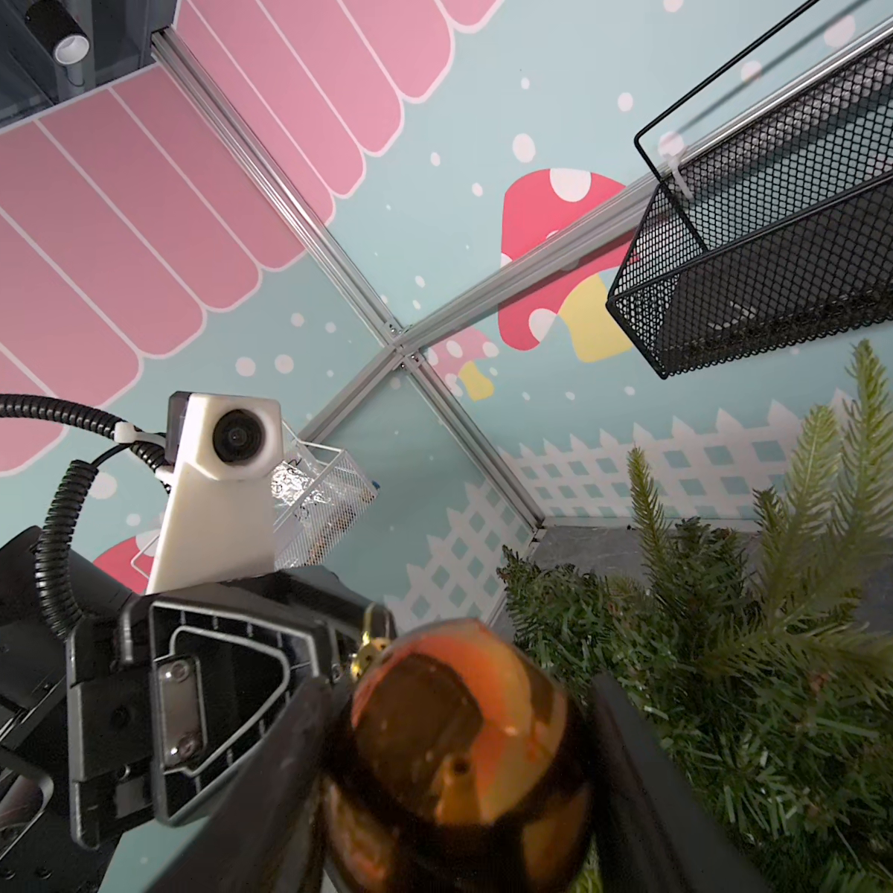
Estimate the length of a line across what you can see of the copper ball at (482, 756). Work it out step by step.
True size: about 4.1 cm
Endpoints: (330, 756), (587, 756)
Apparent size = 587 - 330 = 257 px
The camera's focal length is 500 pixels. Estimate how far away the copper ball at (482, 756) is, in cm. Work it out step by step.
Depth = focal length * true size / apparent size = 500 * 4.1 / 257 = 8.0 cm
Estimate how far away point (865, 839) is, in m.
0.20
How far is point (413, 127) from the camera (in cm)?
61.0
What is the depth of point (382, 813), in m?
0.07
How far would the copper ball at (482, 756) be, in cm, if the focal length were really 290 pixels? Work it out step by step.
Depth = focal length * true size / apparent size = 290 * 4.1 / 257 = 4.6 cm
